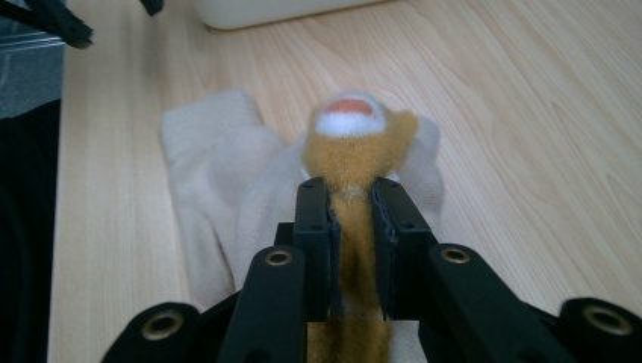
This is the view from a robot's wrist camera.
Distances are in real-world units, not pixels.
From point x=127, y=212, how far is point x=374, y=23?

Roughly 286 mm in a straight line.

I want to know how far point x=567, y=183 is from the camera.

The camera is 259 mm from point x=567, y=183.

Which would the camera see as farther away: point x=205, y=269 or point x=250, y=17?

The more distant is point x=250, y=17.

Assess if point x=127, y=212 is at a larger distance from the camera than point x=523, y=321.

yes

Which is nearer to the camera, would you say: point x=70, y=294 or point x=374, y=23?

Point x=70, y=294.

